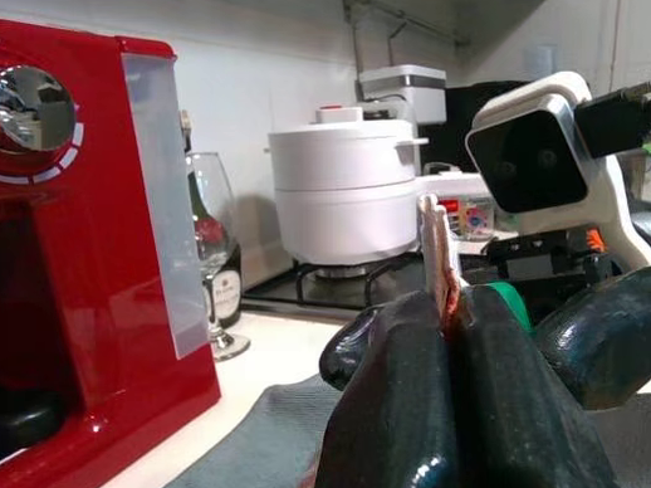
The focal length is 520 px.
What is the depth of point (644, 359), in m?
0.121
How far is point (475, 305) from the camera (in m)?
0.084
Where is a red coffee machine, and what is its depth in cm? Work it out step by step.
Location: (103, 366)
Edge pixels: (106, 37), (106, 479)
Span in the image = 479 - 37 = 442 px
Real span ≈ 27.9 cm
Distance = focal length × real span / span in the image = 520 × 27.9 / 442 = 32.8 cm
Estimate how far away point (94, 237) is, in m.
0.314
